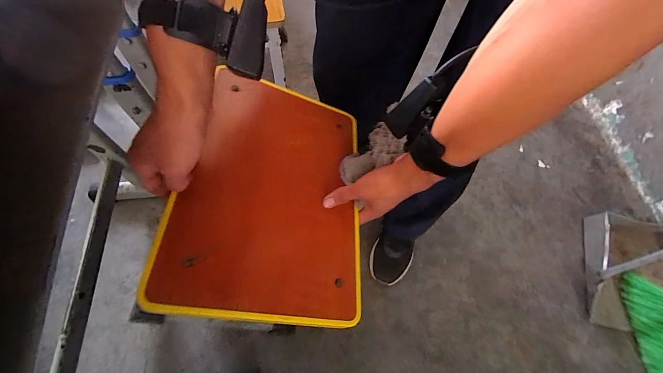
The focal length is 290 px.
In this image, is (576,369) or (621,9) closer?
(621,9)

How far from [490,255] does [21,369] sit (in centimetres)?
92.9

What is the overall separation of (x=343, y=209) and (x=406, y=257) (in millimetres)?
418

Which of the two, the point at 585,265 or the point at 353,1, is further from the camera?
the point at 585,265

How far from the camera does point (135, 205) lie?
2.827 ft

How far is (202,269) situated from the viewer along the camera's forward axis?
0.305 metres

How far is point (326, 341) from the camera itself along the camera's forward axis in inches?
29.58

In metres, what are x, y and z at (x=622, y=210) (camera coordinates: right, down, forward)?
(0.887, 0.075, 0.899)

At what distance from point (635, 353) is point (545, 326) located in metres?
0.214

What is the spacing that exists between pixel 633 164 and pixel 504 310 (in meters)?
0.636

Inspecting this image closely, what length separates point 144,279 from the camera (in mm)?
279

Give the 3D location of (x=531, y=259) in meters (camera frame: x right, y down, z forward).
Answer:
(0.566, 0.206, 0.832)

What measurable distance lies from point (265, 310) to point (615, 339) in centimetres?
94.0

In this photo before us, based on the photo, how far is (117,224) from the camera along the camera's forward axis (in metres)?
0.831

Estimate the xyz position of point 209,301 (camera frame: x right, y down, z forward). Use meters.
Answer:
(-0.121, 0.114, 0.292)

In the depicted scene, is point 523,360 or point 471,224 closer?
point 523,360

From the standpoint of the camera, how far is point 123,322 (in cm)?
75.4

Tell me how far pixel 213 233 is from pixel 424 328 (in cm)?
65.1

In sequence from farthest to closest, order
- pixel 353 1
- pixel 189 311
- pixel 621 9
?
1. pixel 353 1
2. pixel 189 311
3. pixel 621 9

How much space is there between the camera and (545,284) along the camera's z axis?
0.801 meters

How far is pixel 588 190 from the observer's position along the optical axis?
0.932 metres

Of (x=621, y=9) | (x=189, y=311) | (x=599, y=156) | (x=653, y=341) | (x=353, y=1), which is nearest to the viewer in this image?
(x=621, y=9)

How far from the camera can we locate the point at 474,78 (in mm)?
227
